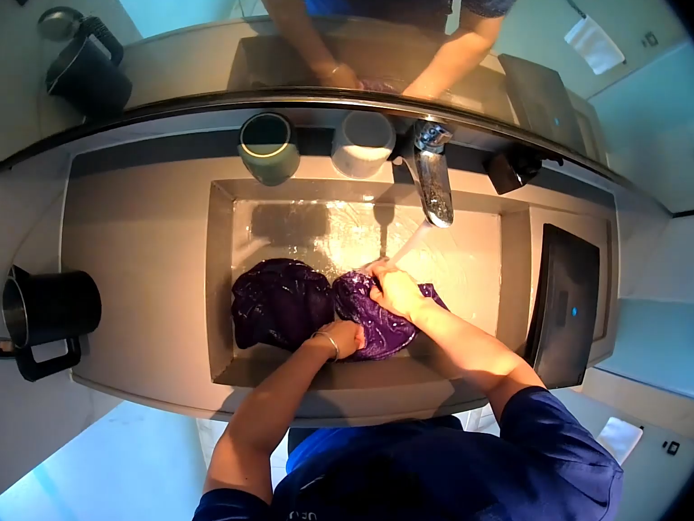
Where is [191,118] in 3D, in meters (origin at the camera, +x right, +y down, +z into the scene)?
(-0.229, -0.212, 0.328)

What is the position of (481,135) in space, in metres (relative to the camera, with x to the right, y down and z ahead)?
(0.246, -0.222, 0.421)

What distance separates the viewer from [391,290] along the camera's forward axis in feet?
1.584

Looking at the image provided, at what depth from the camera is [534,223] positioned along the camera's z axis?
48.3 cm

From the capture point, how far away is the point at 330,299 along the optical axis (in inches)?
21.04

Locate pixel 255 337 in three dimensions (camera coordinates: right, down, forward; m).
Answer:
(-0.176, 0.150, 0.503)

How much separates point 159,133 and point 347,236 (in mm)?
396

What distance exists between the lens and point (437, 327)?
42.1 centimetres

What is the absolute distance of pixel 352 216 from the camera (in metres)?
0.547

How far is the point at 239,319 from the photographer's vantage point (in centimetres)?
49.9

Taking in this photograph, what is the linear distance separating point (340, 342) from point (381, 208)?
0.277 metres

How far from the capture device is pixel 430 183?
0.319 metres

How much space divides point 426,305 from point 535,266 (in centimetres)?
26.5

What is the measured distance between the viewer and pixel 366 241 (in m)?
0.552

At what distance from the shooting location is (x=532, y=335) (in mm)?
462

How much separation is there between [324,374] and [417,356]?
0.672ft

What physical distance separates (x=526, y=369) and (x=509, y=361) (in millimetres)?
29
